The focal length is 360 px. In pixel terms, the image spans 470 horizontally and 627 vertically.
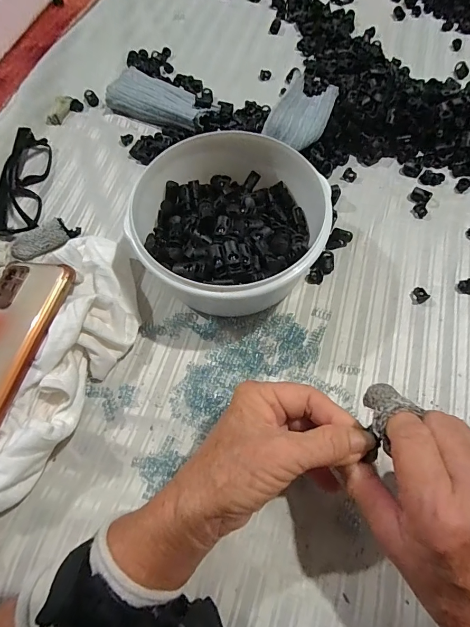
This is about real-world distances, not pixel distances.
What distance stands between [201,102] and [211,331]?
0.276 metres

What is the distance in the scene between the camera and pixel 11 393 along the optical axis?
0.878 feet

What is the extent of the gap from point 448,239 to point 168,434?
1.064 ft

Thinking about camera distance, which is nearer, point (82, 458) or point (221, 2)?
point (82, 458)

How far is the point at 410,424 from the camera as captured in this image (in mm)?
198

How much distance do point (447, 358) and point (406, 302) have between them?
5.9 centimetres

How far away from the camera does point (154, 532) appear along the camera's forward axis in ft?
0.666

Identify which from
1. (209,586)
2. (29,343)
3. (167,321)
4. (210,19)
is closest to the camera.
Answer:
(209,586)

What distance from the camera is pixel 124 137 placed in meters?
0.419

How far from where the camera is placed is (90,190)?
39.5cm

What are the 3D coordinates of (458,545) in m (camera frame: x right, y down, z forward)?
(0.099, 0.103, 0.164)

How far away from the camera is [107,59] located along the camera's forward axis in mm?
493

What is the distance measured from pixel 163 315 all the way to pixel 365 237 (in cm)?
21.2

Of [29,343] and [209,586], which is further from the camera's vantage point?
[29,343]

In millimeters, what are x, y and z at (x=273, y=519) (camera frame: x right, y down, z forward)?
(28, 148, 269)

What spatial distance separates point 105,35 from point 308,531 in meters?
0.652

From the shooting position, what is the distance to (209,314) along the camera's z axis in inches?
12.99

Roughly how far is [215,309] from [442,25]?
545mm

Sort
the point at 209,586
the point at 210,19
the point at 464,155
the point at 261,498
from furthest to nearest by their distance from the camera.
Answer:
1. the point at 210,19
2. the point at 464,155
3. the point at 209,586
4. the point at 261,498

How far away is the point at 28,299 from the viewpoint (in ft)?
0.977

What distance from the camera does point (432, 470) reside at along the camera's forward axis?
0.181m

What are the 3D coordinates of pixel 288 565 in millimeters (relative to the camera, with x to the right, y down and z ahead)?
(36, 170, 253)

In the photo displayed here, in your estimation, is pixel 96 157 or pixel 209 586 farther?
pixel 96 157
